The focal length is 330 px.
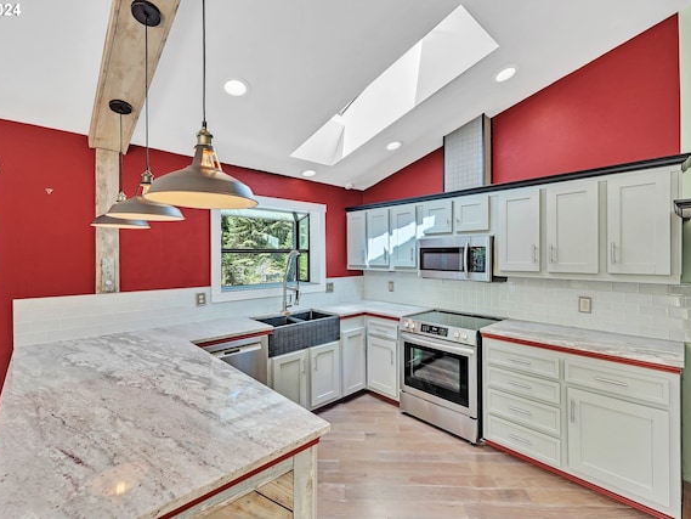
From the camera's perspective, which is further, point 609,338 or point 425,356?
point 425,356

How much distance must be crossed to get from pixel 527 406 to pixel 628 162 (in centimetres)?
194

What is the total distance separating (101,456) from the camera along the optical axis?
41.4 inches

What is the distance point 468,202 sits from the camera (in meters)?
3.10

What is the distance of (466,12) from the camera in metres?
2.27

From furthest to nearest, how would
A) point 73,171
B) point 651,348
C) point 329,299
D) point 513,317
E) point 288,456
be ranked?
point 329,299 → point 513,317 → point 73,171 → point 651,348 → point 288,456

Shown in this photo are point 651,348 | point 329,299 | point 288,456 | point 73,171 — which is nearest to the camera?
point 288,456

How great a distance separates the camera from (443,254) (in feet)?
10.7

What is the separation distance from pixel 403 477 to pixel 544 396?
3.80ft

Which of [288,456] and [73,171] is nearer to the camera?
[288,456]

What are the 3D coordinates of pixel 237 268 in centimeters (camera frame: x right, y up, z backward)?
(-115, -9, -361)

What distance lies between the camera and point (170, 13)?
1547 millimetres

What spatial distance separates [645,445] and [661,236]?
1279 millimetres

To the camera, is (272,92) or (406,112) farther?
(406,112)

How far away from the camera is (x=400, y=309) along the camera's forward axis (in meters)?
3.75

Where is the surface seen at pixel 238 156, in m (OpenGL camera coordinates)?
(-1.01, 0.98, -3.20)

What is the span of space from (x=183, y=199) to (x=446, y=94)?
231 centimetres

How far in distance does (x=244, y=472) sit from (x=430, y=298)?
307 cm

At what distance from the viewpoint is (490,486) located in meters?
2.25

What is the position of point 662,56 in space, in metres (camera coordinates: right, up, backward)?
(2.29, 1.46, -2.34)

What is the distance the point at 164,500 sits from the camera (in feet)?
2.83

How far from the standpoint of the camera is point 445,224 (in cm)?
329

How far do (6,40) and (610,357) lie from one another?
3854 mm
